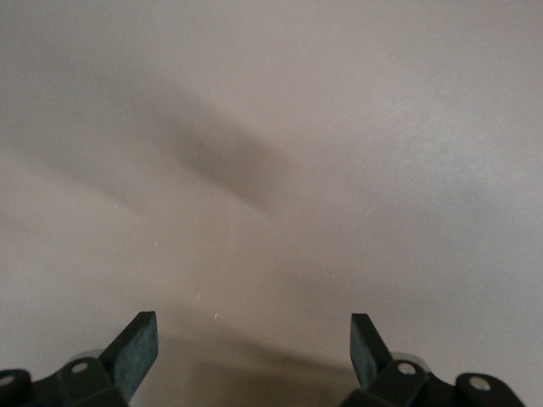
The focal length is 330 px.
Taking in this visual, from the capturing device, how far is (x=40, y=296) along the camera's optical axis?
0.284 m

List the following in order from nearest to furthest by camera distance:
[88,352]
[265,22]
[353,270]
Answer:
[265,22], [353,270], [88,352]

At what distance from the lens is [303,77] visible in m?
0.209

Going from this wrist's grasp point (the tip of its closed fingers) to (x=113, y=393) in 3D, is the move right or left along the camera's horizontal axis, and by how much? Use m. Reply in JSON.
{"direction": "left", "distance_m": 0.032}

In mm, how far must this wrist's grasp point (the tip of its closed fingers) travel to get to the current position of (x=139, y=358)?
55

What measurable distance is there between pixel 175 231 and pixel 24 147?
11.9 cm

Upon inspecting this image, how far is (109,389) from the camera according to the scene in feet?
0.285

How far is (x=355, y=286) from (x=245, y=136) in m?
0.154

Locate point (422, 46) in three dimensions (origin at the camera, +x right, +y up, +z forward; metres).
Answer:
(0.091, 0.099, 0.201)

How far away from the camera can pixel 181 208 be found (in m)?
0.248

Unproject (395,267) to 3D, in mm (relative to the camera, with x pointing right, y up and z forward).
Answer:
(100, -49, 269)

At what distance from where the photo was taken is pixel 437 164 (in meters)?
0.232

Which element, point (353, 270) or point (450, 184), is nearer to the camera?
point (450, 184)

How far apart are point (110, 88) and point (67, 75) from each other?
2.8 cm

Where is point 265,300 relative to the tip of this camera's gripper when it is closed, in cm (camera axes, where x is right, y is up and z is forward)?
(0.3, -1.8, 11.9)

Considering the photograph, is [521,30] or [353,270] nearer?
[521,30]

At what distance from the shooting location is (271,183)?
0.239m

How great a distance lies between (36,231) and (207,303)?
148 mm

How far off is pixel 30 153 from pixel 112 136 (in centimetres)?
6.2

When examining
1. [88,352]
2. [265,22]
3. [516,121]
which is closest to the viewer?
[265,22]

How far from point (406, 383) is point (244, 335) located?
22.3 centimetres

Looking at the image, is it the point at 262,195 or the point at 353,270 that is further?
the point at 353,270

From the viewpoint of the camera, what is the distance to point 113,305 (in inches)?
11.30

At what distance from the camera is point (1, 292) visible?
11.09 inches

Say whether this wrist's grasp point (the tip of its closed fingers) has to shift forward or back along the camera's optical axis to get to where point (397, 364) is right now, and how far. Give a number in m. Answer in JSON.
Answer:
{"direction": "back", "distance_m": 0.056}

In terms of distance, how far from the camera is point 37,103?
21.7 centimetres

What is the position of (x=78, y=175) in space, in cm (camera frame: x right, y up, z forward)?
(-14.2, 2.3, 23.8)
